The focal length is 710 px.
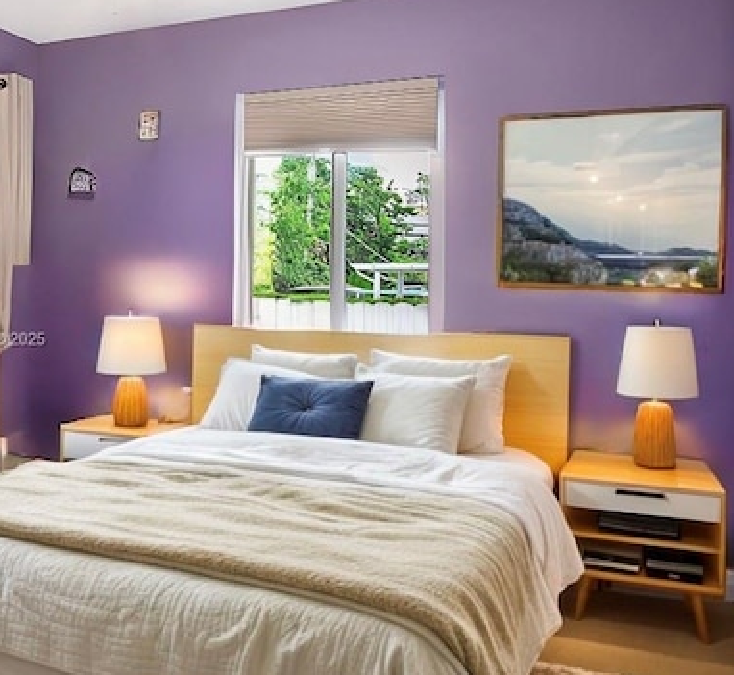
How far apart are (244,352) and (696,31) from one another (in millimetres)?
2636

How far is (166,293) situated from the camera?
163 inches

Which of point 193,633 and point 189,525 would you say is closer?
point 193,633

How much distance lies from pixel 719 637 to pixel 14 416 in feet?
12.9

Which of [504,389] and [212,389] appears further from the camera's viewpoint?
[212,389]

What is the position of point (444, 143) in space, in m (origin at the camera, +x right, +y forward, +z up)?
(0.39, 3.48, 0.95)

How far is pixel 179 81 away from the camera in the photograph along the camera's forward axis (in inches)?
160

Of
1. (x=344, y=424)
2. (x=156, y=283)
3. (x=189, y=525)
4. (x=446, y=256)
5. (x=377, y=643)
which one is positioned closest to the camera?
(x=377, y=643)

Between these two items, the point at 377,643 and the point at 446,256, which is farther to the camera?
the point at 446,256

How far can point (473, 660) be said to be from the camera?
1.43 metres

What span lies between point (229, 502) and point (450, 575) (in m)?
0.78

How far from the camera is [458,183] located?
3.45 metres

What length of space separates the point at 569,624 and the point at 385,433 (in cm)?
105

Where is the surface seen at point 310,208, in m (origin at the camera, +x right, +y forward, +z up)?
(-0.30, 3.92, 0.70)

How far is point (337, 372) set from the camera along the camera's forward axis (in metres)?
3.28

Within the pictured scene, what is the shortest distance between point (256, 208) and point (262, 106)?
544 mm

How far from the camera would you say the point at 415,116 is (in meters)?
3.54

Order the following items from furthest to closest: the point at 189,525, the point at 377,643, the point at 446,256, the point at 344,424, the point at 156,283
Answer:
1. the point at 156,283
2. the point at 446,256
3. the point at 344,424
4. the point at 189,525
5. the point at 377,643

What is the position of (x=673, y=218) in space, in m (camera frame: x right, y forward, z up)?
(1.35, 3.05, 0.52)

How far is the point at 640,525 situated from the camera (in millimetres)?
2731

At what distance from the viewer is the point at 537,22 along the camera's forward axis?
328 cm

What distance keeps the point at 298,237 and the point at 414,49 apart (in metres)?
1.15

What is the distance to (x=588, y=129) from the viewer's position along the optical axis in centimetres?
319
